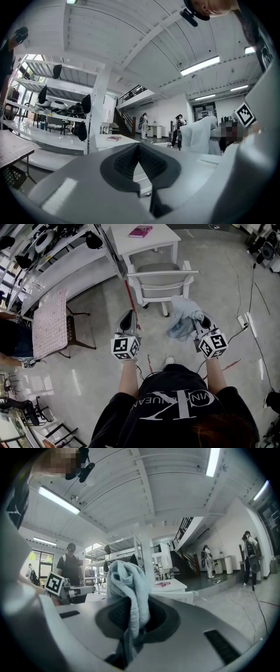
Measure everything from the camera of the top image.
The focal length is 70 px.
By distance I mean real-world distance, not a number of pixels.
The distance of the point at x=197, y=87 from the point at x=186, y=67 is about one hundred eighty-three centimetres.
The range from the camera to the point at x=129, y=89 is seven hundred twenty-seven centimetres.
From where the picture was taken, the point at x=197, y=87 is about two hundred seventy-three centimetres away.
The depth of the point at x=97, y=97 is one hundred thirty-seven centimetres.
